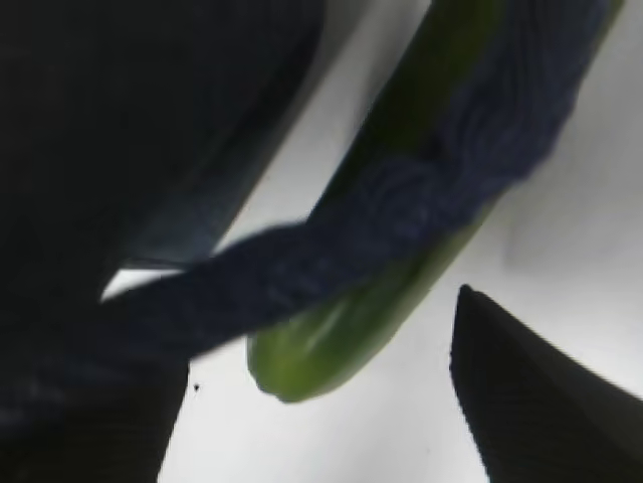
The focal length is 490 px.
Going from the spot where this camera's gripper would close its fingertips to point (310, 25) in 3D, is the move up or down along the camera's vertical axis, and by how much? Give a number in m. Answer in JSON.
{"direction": "up", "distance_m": 0.087}

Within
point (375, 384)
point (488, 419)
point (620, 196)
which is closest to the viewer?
point (488, 419)

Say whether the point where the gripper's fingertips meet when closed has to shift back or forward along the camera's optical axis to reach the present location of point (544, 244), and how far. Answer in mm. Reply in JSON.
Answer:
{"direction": "forward", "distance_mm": 34}

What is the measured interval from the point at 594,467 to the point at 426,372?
120 mm

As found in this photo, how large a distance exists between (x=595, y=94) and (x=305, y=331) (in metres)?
0.107

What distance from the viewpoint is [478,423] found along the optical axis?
105mm

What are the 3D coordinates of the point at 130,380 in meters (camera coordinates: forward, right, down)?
(0.087, -0.034, 0.028)

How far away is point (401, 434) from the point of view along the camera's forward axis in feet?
0.618

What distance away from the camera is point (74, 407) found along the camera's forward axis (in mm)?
74

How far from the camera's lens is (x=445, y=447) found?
7.10 inches

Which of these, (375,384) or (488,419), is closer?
(488,419)

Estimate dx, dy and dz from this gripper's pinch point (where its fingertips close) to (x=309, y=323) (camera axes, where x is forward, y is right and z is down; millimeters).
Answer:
(18, -3, 3)

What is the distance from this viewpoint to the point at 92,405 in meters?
0.075

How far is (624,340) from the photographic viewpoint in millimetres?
149

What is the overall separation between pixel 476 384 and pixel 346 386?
10.0cm

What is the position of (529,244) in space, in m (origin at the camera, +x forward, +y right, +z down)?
(0.157, 0.065, 0.007)

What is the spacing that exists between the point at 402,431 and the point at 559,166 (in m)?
0.111

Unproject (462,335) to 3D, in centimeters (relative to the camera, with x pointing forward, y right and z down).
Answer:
(11.3, 3.2, 2.6)

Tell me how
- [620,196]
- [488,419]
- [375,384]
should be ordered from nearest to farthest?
[488,419]
[620,196]
[375,384]

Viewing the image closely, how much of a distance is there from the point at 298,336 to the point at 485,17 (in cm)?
9.6

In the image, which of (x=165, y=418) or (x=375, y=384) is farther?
(x=375, y=384)

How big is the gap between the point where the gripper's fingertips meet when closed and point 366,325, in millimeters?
21

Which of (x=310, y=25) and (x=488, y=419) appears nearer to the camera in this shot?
(x=488, y=419)

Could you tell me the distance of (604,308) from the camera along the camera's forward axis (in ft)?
0.493

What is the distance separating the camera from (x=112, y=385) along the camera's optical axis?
82mm

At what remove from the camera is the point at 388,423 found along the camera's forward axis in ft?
0.626

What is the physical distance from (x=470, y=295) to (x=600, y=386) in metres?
0.039
